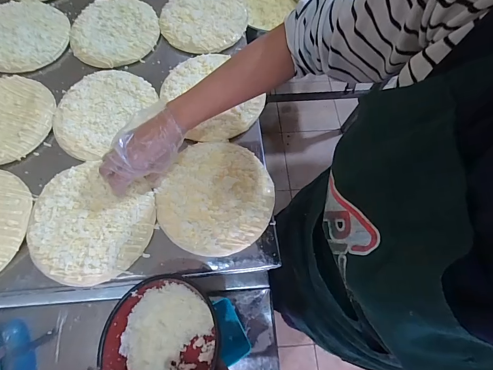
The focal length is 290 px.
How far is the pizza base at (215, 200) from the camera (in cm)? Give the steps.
Edges: (155, 199), (274, 199)
Actual span ≈ 20.1 cm
Span in the image = 274 - 155 = 119 px
Distance = focal length × actual span / span in the image = 290 × 20.1 / 119 = 49.0 cm
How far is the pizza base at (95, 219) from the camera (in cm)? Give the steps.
Edges: (28, 225), (155, 225)
Actual span ≈ 20.5 cm
Span in the image = 155 - 28 = 127 px
Distance = focal length × actual span / span in the image = 290 × 20.5 / 127 = 46.8 cm
